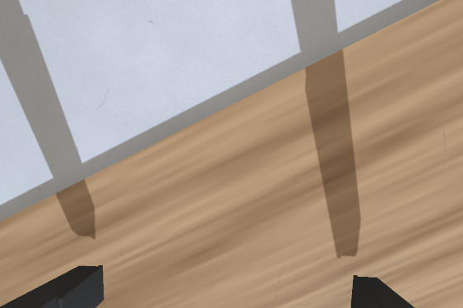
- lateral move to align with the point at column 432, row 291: 8 cm to the right
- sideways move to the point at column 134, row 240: 4 cm to the left
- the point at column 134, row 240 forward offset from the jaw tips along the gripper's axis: 1 cm
